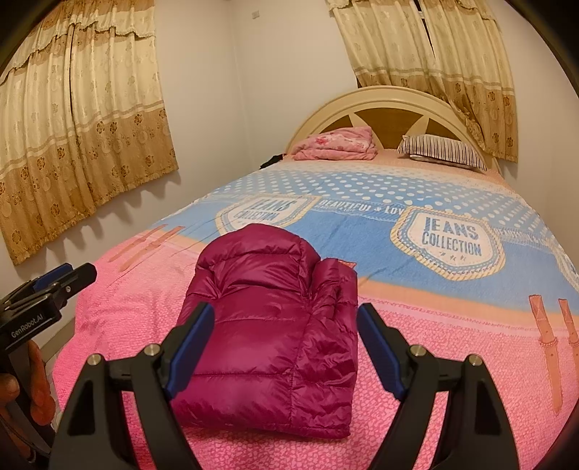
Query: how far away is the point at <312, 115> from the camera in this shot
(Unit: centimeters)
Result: 170.3 cm.
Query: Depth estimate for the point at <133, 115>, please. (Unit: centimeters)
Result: 109.4 cm.
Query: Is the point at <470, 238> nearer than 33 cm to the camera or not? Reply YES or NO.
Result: NO.
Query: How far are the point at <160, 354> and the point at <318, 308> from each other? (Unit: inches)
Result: 8.1 in.
